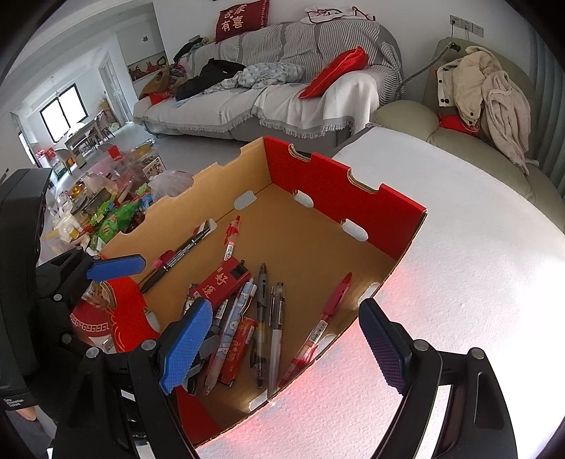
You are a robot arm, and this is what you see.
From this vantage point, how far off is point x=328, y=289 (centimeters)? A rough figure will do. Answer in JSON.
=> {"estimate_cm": 23}
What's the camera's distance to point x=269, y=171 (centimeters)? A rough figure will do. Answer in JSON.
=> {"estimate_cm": 33}
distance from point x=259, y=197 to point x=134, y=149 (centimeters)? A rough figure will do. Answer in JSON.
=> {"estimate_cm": 68}
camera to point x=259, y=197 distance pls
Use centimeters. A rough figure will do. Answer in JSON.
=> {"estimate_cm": 33}
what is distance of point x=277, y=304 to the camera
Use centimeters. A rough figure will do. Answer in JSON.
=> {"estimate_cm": 22}
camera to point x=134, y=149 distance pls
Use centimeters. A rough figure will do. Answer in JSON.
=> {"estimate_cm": 64}
